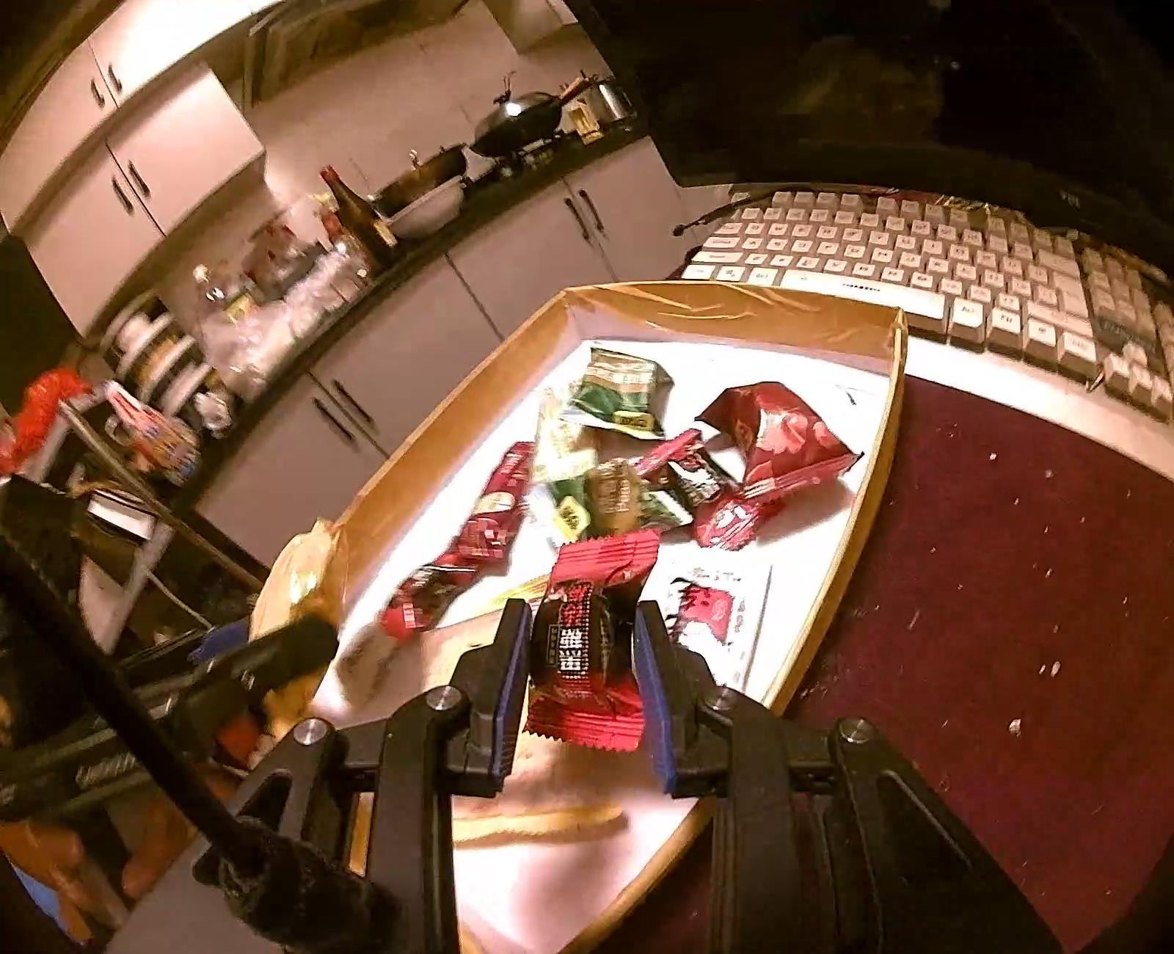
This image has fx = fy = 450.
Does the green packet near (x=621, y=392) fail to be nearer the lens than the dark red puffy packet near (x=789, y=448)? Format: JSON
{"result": "yes"}
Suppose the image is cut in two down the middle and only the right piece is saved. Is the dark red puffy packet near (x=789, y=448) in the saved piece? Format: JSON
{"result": "yes"}
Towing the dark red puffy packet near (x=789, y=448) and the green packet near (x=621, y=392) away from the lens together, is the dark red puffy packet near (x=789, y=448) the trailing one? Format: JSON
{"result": "yes"}
